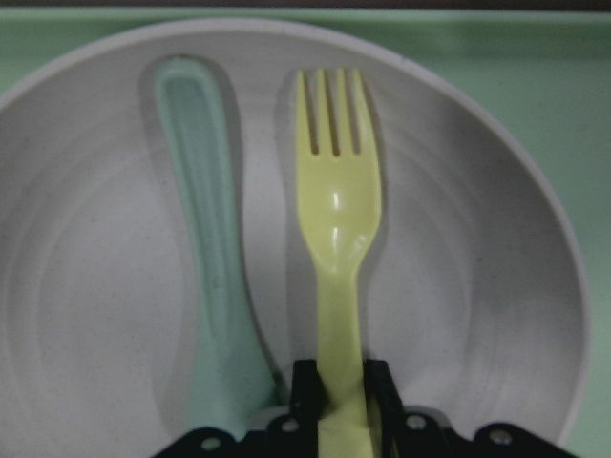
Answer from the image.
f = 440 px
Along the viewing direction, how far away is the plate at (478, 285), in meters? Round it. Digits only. 0.15
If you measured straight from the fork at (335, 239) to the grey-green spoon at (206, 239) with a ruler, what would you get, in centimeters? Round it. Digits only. 4
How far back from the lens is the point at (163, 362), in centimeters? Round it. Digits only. 15
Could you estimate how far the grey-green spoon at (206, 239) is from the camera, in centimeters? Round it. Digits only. 14
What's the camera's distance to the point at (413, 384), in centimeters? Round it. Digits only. 16
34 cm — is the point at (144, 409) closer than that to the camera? Yes.
